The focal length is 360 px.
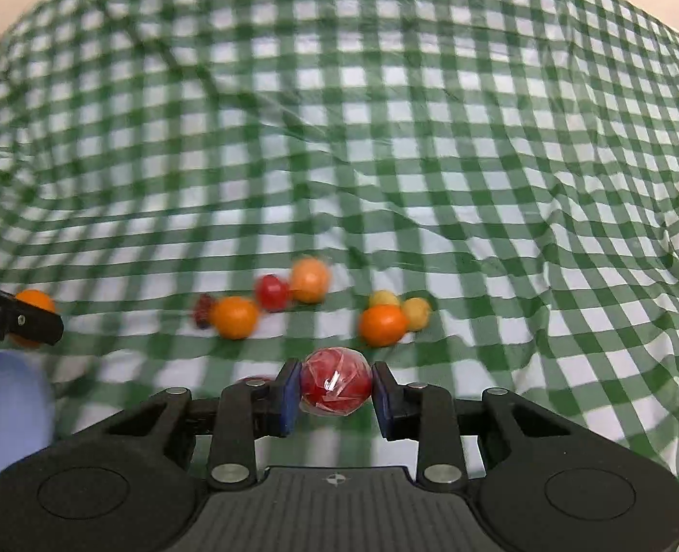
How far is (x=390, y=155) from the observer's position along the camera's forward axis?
0.474 m

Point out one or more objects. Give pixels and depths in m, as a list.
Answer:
- red plastic-wrapped fruit (337, 382): 0.129 m

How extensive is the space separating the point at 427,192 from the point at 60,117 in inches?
23.59

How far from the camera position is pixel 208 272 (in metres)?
0.348

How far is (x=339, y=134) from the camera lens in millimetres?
477

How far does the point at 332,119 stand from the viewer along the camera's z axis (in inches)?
18.65

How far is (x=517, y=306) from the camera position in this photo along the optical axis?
310 millimetres

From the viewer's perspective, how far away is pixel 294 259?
0.362 m

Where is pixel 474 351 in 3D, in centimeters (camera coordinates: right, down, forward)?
(10.7, 5.9, 26.7)

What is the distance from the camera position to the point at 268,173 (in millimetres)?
455

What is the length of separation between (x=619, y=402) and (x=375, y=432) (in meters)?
0.208

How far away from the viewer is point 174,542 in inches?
1.42

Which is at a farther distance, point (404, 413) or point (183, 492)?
point (404, 413)

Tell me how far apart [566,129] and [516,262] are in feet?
0.994

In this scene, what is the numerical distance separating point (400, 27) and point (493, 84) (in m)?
0.169

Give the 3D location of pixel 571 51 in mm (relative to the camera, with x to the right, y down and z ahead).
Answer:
(407, -398, 443)

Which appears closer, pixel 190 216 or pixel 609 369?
pixel 609 369

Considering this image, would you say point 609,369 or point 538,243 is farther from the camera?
point 538,243
